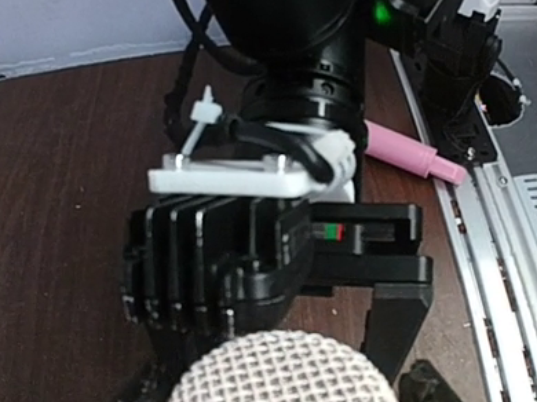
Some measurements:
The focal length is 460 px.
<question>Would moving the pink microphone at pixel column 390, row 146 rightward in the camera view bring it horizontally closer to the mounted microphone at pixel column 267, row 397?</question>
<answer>No.</answer>
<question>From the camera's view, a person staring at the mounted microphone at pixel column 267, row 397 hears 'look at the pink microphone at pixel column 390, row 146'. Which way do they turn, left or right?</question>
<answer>Right.</answer>
